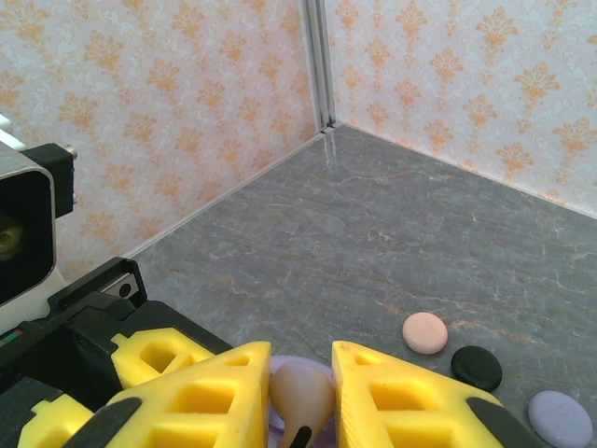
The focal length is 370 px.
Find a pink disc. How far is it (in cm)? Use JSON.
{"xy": [423, 330], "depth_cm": 41.7}
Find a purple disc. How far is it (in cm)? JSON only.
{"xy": [558, 419], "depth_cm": 33.3}
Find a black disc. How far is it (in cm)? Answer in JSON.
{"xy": [476, 366], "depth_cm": 37.8}
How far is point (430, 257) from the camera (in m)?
0.515
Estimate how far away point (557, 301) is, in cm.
43.6
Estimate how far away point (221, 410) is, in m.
0.072
